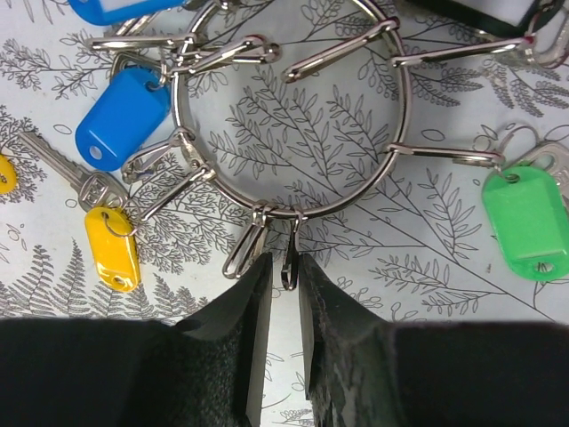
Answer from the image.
Q: Between the green key located at (524,206) and the image centre, which has the smaller pixel x-coordinate, the object or the centre?
A: The centre
Q: Scrolling through this picture from its upper end, which of the green key located at (524,206) or the blue key located at (133,107) do you come across first?
A: The blue key
Q: Where would you grab the green key located at (524,206), its right or left side, to pull it in toward the middle of the image?
A: Left
